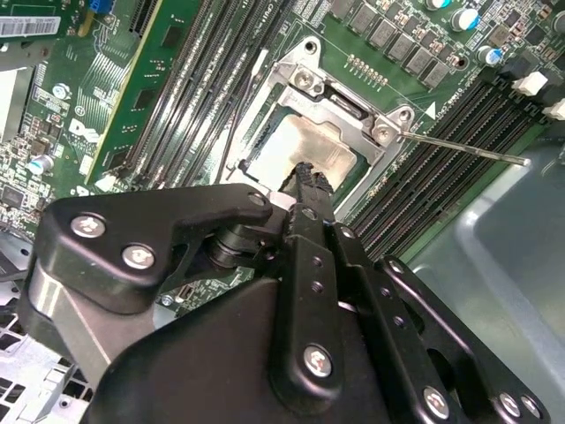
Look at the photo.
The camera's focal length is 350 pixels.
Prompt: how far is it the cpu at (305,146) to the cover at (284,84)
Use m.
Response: 0.03 metres

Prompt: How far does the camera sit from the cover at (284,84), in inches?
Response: 6 inches

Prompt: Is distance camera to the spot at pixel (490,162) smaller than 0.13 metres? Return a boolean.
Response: False

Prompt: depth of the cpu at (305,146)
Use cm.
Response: 17 centimetres

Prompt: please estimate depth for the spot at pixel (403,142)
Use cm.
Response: 18 centimetres

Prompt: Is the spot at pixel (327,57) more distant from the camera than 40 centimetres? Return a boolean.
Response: False

